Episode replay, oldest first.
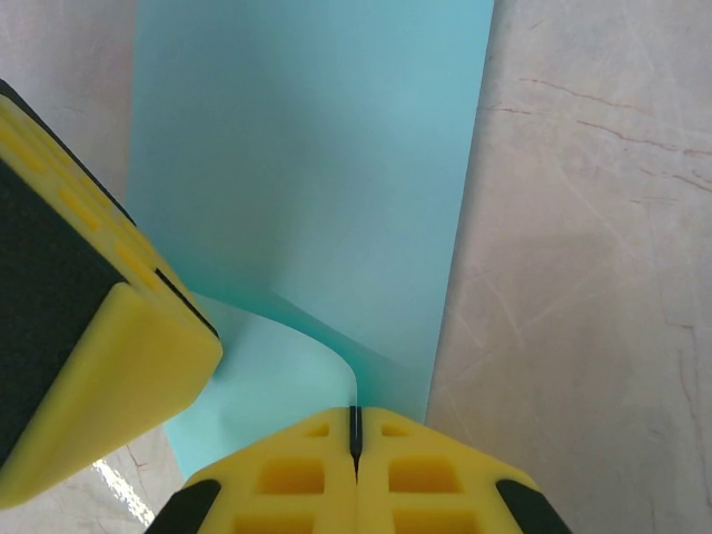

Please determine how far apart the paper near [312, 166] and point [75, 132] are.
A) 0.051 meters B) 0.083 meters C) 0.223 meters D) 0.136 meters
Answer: B)
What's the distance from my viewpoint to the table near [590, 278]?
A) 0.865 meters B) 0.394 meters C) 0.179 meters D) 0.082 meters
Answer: D)
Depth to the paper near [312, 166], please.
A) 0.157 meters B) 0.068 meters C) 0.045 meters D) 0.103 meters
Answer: D)
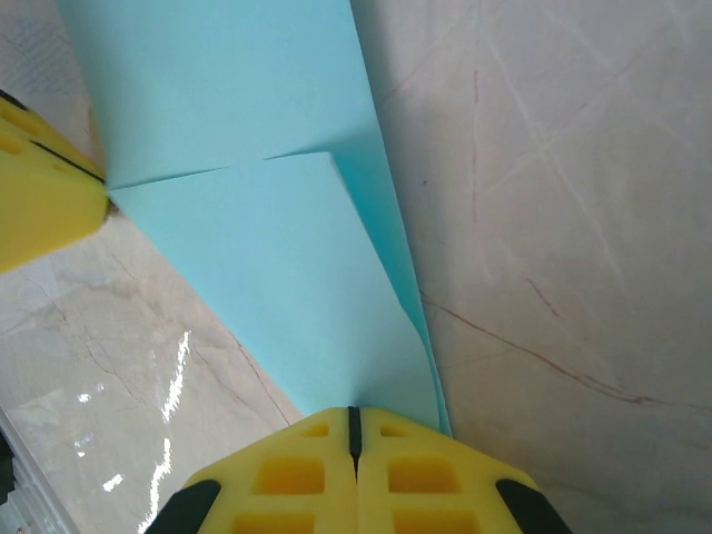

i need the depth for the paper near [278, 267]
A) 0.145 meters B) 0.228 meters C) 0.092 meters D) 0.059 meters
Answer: C)
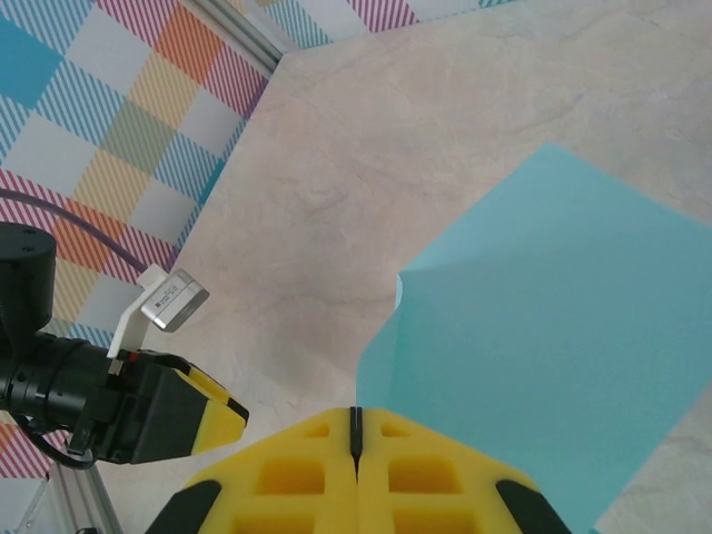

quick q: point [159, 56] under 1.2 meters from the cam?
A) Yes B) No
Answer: A)
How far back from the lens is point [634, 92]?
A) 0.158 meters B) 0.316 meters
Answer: B)
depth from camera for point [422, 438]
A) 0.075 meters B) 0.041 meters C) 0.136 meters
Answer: A)
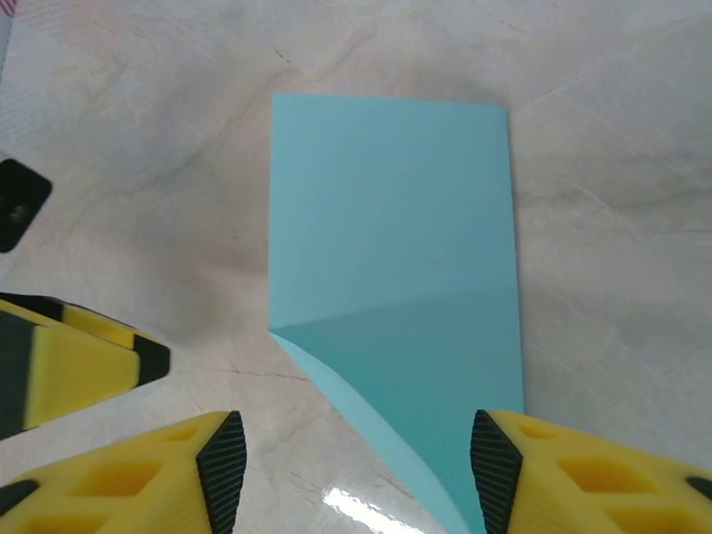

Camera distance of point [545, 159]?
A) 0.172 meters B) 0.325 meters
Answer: A)
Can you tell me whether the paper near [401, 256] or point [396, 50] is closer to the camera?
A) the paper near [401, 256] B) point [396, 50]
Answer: A)
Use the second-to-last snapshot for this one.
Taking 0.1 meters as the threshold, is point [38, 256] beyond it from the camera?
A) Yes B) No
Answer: A)
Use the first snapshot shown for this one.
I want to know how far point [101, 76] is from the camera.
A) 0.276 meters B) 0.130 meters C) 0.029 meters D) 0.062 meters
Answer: B)
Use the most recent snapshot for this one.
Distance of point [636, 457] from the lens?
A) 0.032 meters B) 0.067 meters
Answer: B)
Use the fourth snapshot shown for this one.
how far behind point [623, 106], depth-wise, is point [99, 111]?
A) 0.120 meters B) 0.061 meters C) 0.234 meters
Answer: C)
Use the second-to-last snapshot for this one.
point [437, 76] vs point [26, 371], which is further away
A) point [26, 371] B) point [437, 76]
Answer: B)
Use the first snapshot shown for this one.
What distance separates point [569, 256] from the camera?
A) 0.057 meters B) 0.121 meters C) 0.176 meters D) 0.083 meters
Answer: D)
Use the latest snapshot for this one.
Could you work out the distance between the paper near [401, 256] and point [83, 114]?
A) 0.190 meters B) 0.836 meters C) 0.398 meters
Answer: C)
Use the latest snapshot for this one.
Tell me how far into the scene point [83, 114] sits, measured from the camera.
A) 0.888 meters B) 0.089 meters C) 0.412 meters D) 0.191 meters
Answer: C)
